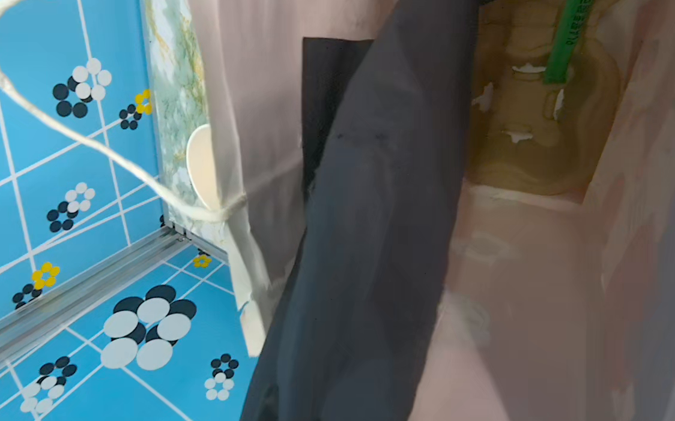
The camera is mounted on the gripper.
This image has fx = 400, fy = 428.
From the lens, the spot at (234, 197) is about 13.9 centimetres away.
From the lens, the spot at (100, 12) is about 47.1 centimetres away.
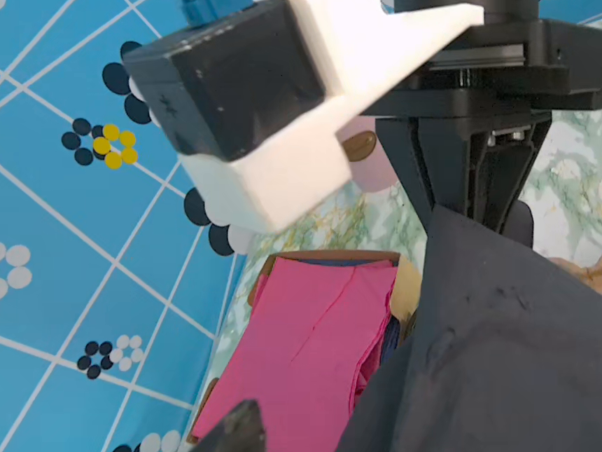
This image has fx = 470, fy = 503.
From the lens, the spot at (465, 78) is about 14.7 centimetres away.
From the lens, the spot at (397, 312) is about 52.0 centimetres away.
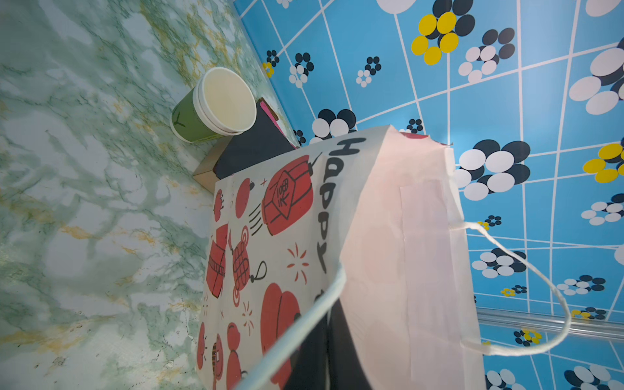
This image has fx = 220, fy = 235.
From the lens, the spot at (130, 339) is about 29.0 centimetres away.
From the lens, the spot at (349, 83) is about 54.6 centimetres away.
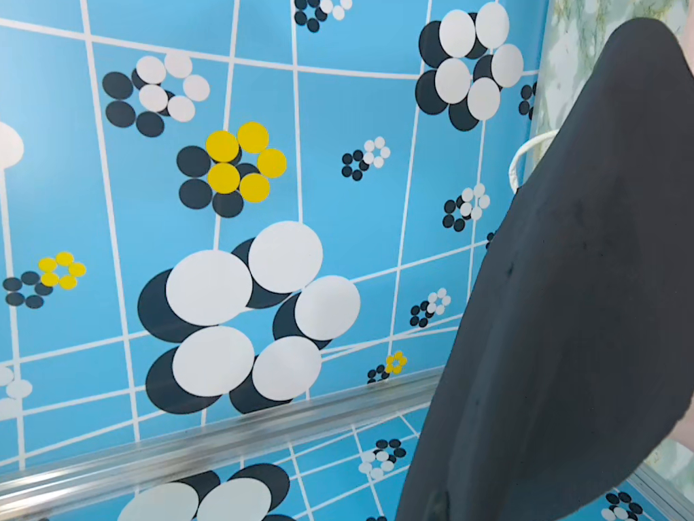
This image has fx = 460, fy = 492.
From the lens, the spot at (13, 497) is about 54.9 centimetres away.
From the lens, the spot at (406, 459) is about 60.4 centimetres away.
